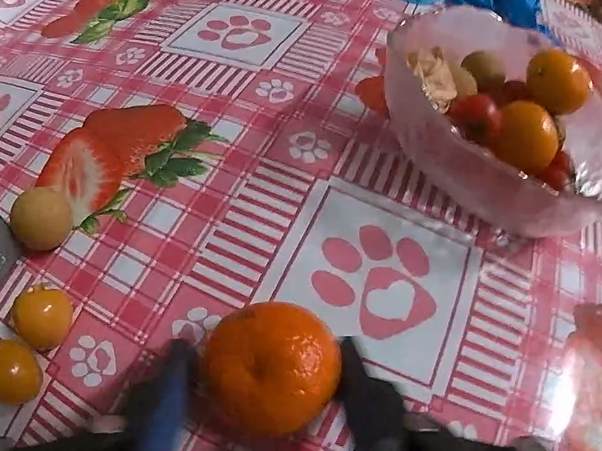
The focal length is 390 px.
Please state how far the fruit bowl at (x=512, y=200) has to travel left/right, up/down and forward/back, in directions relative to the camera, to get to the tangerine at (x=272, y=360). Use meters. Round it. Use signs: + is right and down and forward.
(-0.09, 0.05, -0.02)

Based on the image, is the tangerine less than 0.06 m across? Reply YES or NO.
YES

